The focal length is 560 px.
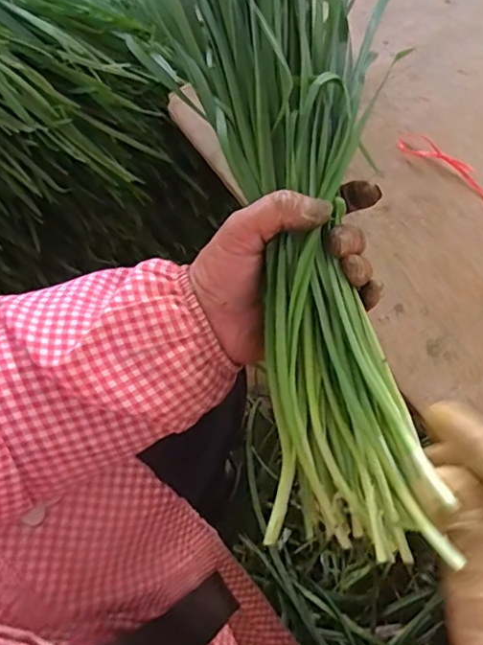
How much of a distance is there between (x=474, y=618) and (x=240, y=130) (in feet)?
0.863

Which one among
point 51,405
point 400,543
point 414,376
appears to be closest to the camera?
point 400,543

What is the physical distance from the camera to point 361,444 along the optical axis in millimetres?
273

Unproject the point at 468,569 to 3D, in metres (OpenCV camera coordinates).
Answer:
(0.097, 0.105, 0.232)

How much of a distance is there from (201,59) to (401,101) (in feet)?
0.685

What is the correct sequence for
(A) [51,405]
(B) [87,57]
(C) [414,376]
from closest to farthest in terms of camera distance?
1. (A) [51,405]
2. (C) [414,376]
3. (B) [87,57]

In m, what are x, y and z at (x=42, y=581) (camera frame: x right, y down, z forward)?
(-0.111, 0.146, 0.338)

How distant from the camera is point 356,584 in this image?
56.6 cm

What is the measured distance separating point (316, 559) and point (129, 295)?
0.433 metres

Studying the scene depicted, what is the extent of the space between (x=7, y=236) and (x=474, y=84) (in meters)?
0.474

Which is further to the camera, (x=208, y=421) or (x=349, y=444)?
(x=208, y=421)

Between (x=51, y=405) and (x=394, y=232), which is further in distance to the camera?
(x=394, y=232)

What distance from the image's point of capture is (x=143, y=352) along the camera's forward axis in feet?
0.979

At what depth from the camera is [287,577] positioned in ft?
1.974

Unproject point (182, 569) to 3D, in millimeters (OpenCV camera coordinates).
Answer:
(-39, 171, 400)

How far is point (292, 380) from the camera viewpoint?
0.953 feet

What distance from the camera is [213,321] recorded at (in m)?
0.307

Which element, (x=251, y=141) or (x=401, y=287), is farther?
(x=401, y=287)

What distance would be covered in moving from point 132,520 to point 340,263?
0.655ft

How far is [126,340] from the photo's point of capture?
0.296 metres

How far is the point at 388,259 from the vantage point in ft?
1.377

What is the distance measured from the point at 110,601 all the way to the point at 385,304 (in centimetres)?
26.6

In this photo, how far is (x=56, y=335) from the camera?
0.299m
